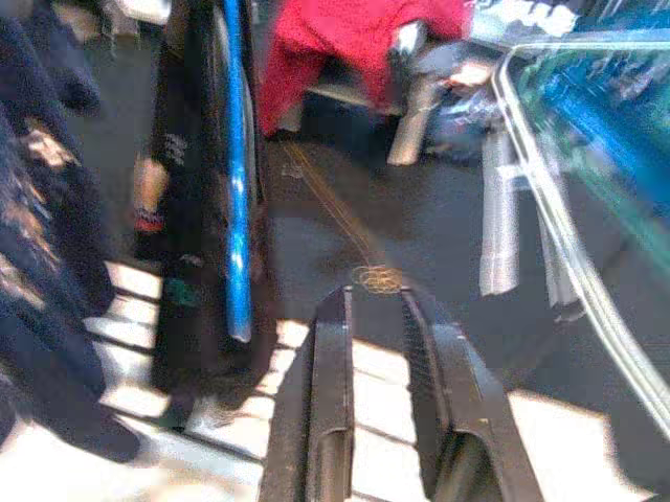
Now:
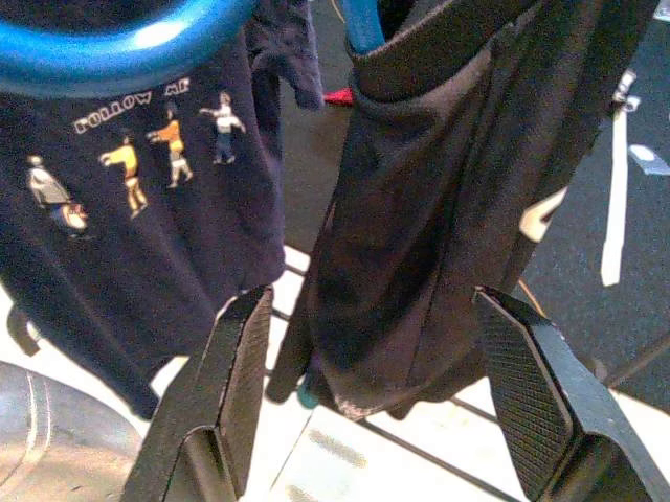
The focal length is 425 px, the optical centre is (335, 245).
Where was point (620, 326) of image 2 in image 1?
[507, 335]
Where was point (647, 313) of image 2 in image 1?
[528, 319]
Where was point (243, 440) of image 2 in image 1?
on the gripper
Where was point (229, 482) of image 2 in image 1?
on the gripper
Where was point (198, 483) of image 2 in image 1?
on the gripper
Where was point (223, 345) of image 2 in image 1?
on the gripper
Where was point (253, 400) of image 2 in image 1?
on the gripper
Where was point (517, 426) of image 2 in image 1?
on the gripper
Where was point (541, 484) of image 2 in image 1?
on the gripper
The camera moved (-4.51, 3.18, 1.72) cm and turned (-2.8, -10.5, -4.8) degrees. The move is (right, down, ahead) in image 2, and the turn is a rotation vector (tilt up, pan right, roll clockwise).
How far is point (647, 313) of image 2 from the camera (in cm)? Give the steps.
Same point in image 1: (528, 319)
Lens distortion: small
Corrected for the turn = (528, 319) rotated by (2.8, 10.5, 4.8) degrees = (622, 325)
Shift in x = 622 - 647 = -25 px
Pixels from centre = 622 - 335 = 287 px
Depth = (focal length · move right - pixels from centre · move ahead) / shift = (425 · (-4.51) - 287 · 1.72) / (-25) = (-1916.75 - 493.64) / (-25) = -2410.39 / (-25) = 96.4 cm
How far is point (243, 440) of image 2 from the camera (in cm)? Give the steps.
Same point in image 1: it moves with the camera, so can't triangulate
Depth by eye ≈ 7.8 cm
